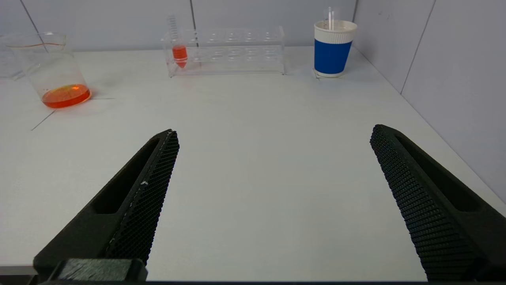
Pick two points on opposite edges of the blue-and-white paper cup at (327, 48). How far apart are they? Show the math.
Physical size ≈ 6.4 cm
Endpoints: (314, 48), (350, 48)
Apparent size = 350 − 314 = 36 px
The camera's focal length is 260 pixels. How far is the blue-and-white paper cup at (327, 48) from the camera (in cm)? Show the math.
Depth = focal length × physical size / apparent size = 260 × 6.4 / 36 = 46.2 cm
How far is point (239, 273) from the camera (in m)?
0.21
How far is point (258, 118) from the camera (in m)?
0.40
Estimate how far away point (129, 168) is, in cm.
9.6
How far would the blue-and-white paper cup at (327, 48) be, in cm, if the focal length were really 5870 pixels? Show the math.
Depth = focal length × physical size / apparent size = 5870 × 6.4 / 36 = 1043.6 cm
